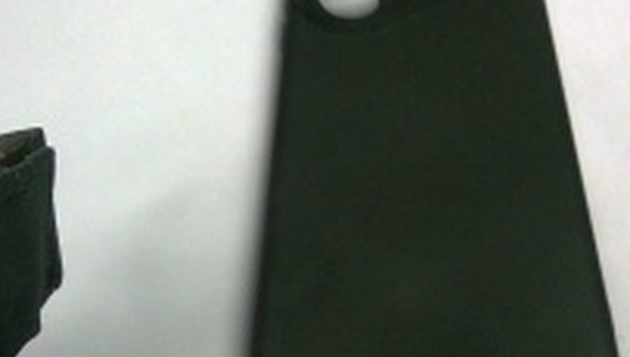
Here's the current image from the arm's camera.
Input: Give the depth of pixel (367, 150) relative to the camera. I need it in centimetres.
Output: 16.7 centimetres
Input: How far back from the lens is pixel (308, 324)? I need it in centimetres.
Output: 14.4 centimetres
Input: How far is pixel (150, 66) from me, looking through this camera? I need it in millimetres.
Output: 192 millimetres
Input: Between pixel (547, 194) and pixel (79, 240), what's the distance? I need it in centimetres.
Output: 11.3 centimetres
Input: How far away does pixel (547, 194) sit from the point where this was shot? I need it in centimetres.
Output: 16.1 centimetres
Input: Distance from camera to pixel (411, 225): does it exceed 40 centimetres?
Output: no
